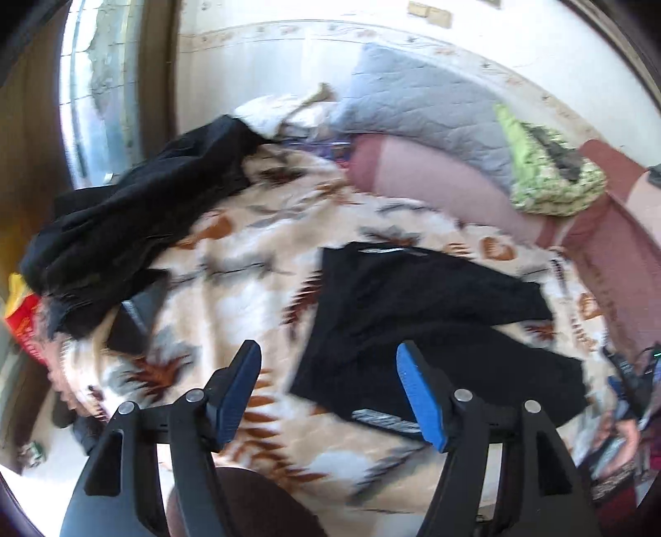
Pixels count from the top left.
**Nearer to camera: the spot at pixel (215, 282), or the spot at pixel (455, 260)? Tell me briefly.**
I'd say the spot at pixel (215, 282).

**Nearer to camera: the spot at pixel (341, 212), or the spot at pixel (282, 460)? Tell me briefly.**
I'd say the spot at pixel (282, 460).

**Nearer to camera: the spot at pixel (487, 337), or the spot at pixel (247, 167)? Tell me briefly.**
I'd say the spot at pixel (487, 337).

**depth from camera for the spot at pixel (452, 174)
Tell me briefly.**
Its depth is about 0.658 m.

